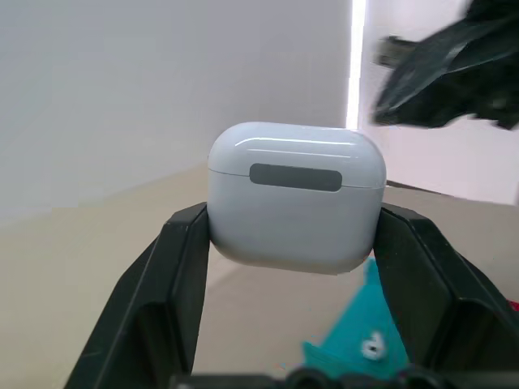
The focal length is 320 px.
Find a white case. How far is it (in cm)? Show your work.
Pixel: (294, 202)
Opposite edges: (208, 190), (380, 205)
Span in the image = sqrt((380 - 208)**2 + (205 - 190)**2) = 173 px
True span ~ 4.6 cm
Distance from the camera = focal length * true span / span in the image = 320 * 4.6 / 173 = 8.5 cm
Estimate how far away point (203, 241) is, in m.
0.088
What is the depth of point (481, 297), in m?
0.060
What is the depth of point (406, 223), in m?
0.079
